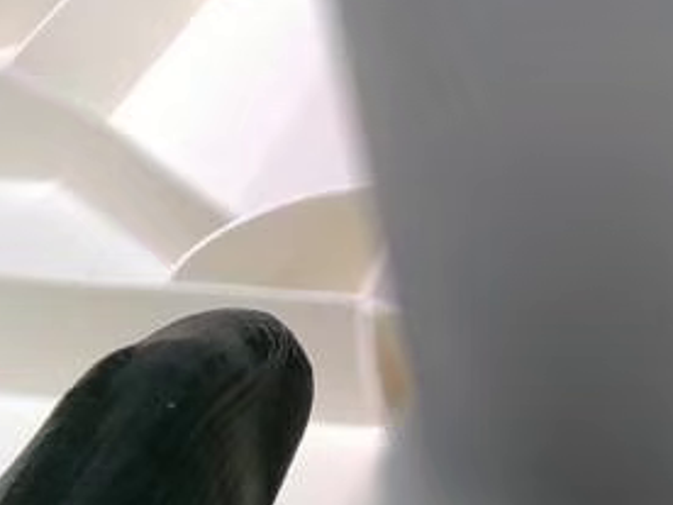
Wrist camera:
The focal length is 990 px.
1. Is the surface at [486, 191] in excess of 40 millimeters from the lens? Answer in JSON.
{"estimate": true}
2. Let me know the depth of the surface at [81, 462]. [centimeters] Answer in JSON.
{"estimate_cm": 7}
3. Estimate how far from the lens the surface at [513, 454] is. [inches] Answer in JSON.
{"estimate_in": 3}
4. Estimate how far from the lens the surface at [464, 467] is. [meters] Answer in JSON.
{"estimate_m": 0.08}
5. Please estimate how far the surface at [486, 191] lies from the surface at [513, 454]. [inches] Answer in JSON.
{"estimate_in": 1}
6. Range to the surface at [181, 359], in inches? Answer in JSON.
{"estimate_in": 3}
